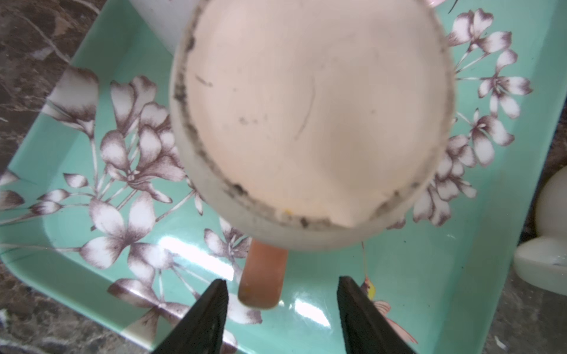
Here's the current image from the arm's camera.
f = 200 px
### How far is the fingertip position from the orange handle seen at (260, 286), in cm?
2.0 centimetres

